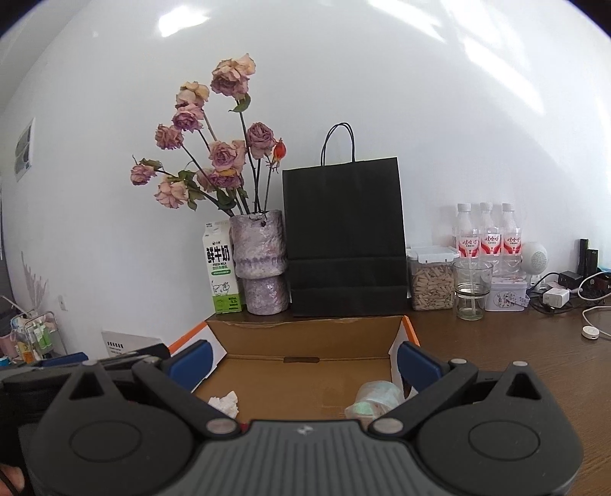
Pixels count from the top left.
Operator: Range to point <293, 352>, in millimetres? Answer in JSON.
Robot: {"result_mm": 456}
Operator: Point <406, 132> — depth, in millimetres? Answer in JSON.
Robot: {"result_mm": 595}
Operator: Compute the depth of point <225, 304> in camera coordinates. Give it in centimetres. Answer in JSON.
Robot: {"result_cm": 72.2}
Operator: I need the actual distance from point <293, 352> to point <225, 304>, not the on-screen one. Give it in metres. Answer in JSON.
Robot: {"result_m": 0.331}
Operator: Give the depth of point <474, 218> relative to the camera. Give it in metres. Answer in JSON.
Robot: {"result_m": 0.581}
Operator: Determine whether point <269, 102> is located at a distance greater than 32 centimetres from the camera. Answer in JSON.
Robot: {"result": true}
